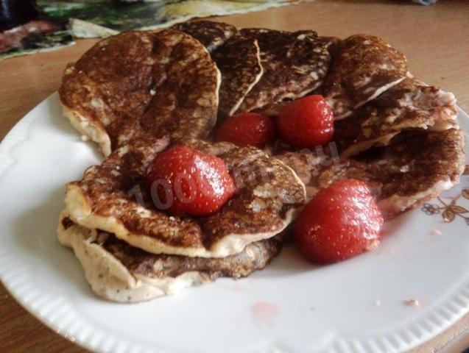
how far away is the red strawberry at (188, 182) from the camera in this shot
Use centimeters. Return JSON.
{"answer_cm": 27.6}

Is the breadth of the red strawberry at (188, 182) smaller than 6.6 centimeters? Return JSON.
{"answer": true}

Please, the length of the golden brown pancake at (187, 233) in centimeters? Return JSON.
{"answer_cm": 8.3}

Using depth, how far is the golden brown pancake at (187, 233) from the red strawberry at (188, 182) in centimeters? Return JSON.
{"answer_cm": 2.1}

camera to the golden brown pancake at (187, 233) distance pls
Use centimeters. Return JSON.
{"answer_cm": 26.5}

